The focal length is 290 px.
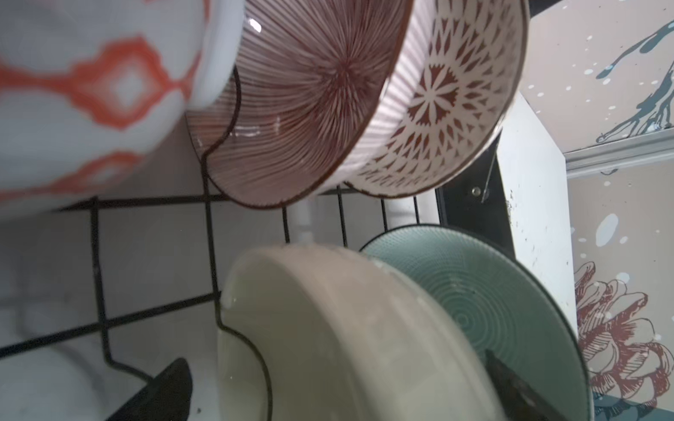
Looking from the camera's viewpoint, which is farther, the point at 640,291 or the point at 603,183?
the point at 603,183

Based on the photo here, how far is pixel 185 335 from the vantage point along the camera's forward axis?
0.121 m

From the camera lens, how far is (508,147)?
40.3 centimetres

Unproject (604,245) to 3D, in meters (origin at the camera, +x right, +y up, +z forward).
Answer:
(0.523, -0.064, 0.566)

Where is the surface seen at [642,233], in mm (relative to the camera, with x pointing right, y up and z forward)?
(560, -38, 531)

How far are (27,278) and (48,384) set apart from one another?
0.110ft

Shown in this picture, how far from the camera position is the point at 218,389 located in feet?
0.416

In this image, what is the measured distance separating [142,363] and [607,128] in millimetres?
779

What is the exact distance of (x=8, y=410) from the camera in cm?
8.9

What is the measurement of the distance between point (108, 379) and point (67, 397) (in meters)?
0.011

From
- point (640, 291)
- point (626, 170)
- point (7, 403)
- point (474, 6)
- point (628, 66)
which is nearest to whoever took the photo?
point (7, 403)

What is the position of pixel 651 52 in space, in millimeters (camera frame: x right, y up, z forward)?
(464, 219, 425)

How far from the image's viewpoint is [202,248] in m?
0.129

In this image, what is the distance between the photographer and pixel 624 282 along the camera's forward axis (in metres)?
0.528

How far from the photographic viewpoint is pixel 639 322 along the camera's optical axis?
0.498 m

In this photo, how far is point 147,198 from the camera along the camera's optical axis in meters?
0.117

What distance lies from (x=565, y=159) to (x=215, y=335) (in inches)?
30.45

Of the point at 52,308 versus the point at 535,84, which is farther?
the point at 535,84

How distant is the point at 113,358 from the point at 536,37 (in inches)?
23.15

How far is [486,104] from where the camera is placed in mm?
122

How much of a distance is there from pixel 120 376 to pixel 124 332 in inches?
0.56

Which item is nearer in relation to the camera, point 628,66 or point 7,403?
point 7,403

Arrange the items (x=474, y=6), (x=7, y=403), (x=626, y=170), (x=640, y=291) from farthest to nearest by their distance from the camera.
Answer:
(x=626, y=170)
(x=640, y=291)
(x=474, y=6)
(x=7, y=403)
